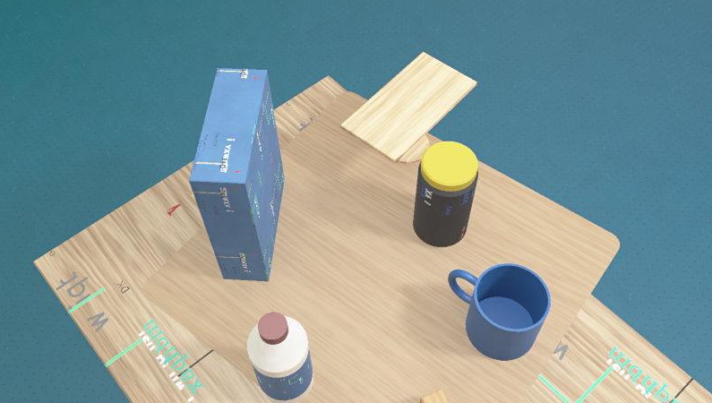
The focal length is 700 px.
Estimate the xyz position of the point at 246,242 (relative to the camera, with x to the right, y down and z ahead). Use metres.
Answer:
(-0.127, 0.047, 0.811)

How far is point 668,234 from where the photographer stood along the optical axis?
1.626 meters

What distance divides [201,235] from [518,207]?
0.427 m

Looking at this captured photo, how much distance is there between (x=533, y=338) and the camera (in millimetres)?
798

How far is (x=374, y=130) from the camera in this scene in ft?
2.979

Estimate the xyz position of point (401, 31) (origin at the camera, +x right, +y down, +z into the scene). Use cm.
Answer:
(13.2, -49.1, 202.6)

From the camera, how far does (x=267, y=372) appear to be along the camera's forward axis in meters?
0.720

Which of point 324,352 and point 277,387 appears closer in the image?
point 277,387

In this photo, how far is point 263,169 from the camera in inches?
32.11

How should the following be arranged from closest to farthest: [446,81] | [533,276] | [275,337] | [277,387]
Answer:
[275,337], [277,387], [533,276], [446,81]

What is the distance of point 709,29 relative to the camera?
201.4 centimetres

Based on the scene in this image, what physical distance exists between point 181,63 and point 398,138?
1.237m

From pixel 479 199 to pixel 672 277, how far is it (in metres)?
0.823

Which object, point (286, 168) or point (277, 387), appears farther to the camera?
point (286, 168)

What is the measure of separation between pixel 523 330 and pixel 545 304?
5.0cm

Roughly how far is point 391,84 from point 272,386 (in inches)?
17.07

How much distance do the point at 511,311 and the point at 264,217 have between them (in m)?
0.321

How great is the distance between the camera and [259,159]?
0.785 meters

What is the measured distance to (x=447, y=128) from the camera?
1.816 m

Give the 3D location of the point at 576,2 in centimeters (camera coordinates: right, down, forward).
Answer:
(65.5, -59.3, 208.8)

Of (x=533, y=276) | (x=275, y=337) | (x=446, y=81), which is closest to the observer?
(x=275, y=337)

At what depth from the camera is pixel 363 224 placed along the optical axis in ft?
3.073

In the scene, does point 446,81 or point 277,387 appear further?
point 446,81
